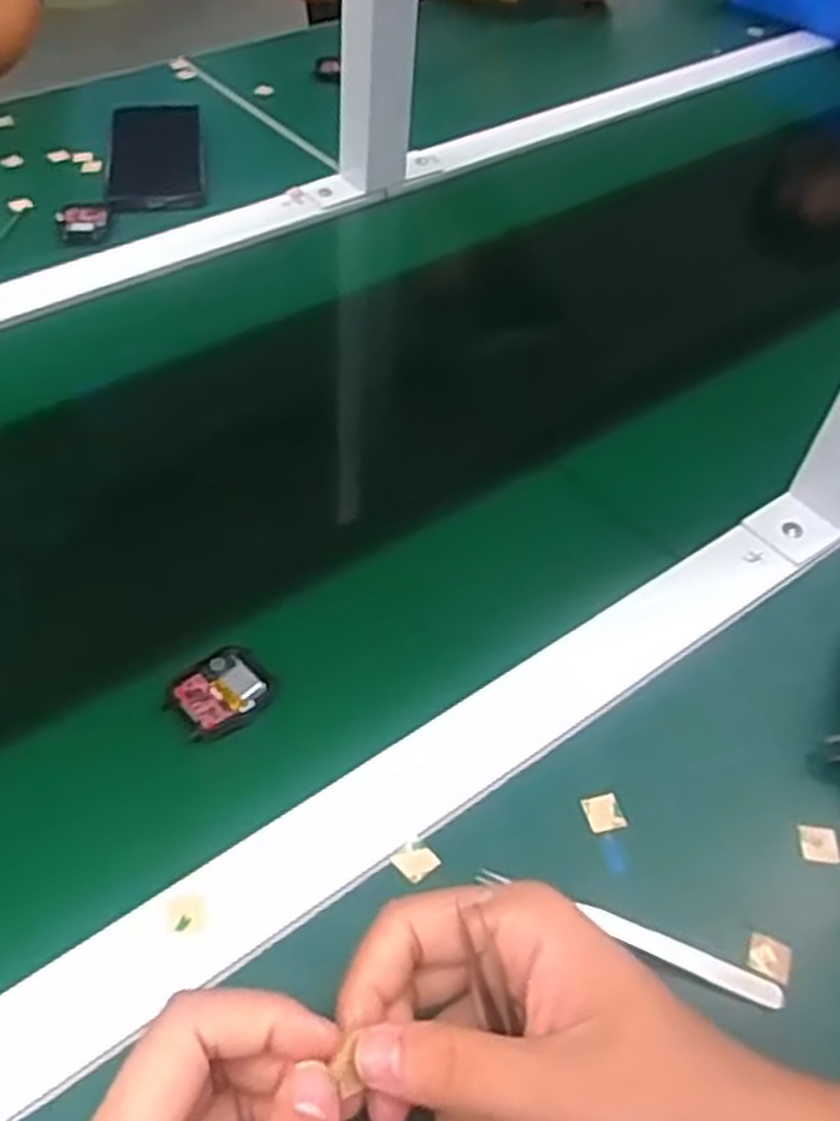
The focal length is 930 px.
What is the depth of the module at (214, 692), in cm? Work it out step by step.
Edge pixels: (184, 721), (257, 662)
Actual span ≈ 4.4 cm
Span in pixels = √((257 - 184)² + (721 - 662)²) = 94 px
Distance = focal length · actual span / span in pixels = 930 · 4.4 / 94 = 43.5 cm
